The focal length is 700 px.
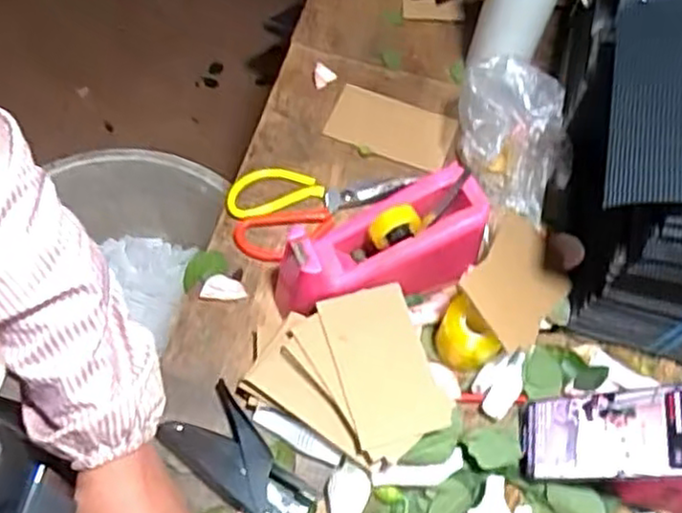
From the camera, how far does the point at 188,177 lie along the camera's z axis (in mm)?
1301

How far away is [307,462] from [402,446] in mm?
98

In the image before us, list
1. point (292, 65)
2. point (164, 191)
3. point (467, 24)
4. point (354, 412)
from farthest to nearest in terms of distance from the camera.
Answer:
point (164, 191), point (467, 24), point (292, 65), point (354, 412)

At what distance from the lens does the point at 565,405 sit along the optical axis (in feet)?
2.030

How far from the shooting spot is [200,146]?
5.972 feet

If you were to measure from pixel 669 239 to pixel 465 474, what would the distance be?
262 mm

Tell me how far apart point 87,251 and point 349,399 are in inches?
9.90

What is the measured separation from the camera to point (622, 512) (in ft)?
1.996

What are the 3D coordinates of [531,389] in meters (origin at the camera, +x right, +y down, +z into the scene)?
(0.179, 0.125, 0.652)

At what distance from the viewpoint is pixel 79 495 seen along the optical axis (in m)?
0.489

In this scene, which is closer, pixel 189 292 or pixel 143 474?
pixel 143 474

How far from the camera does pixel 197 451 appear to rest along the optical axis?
603 millimetres

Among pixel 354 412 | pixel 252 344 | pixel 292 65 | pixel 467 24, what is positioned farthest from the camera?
pixel 467 24

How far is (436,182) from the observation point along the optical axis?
2.125 ft

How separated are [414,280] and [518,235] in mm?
121

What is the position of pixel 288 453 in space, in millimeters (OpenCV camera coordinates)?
(-48, 180, 631)

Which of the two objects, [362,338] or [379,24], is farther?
[379,24]

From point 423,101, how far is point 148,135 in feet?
4.058

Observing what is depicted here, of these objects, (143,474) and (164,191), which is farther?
(164,191)

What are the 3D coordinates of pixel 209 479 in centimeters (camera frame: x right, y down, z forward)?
(-11.4, 19.4, 60.0)

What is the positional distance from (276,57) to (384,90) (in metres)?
1.065

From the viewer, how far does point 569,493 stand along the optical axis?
23.86 inches

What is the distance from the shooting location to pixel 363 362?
2.008ft
